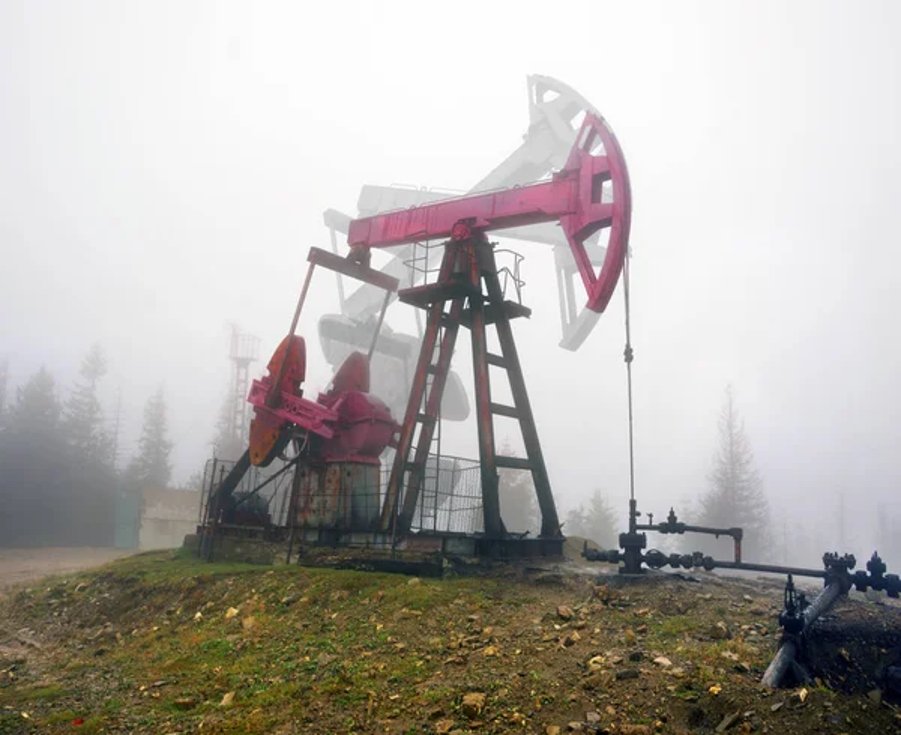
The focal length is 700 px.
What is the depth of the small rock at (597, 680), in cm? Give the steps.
Edges: (582, 683), (612, 676)
Actual size ≈ 20.8 cm
Size in pixels = √((612 - 582)² + (683 - 676)²) = 31 px
Distance from the camera = focal length × actual size / size in pixels = 700 × 20.8 / 31 = 469.7 cm
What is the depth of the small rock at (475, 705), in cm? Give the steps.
Edges: (473, 692), (473, 719)
Actual size ≈ 17.5 cm
Size in pixels = 719 - 692 = 27 px
Distance from the camera = focal length × actual size / size in pixels = 700 × 17.5 / 27 = 453.7 cm
